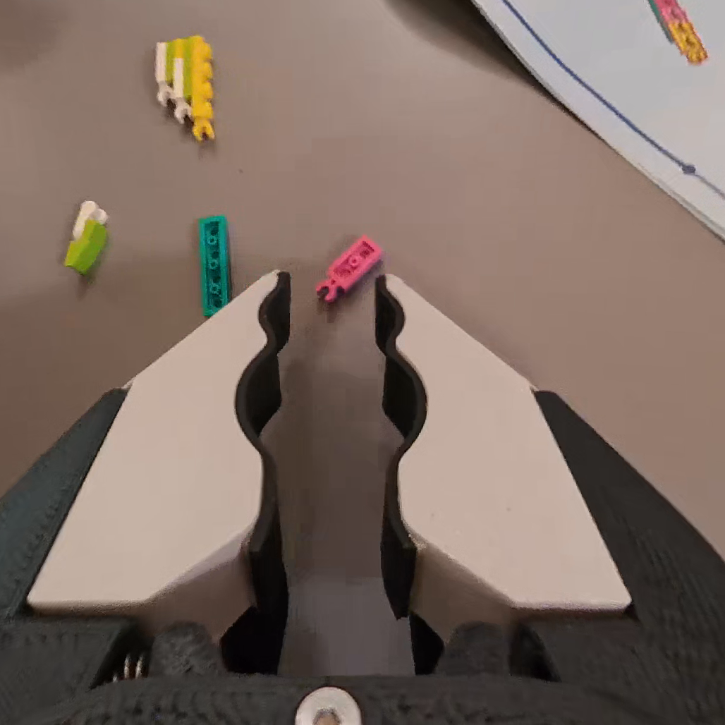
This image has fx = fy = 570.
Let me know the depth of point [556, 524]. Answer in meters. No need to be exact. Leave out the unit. 0.08
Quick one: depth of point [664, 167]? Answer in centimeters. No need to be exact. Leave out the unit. 16
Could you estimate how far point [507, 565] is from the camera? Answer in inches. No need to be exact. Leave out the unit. 3
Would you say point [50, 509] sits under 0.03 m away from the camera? no
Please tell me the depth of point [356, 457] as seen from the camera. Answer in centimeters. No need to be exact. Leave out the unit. 16
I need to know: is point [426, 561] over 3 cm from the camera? yes
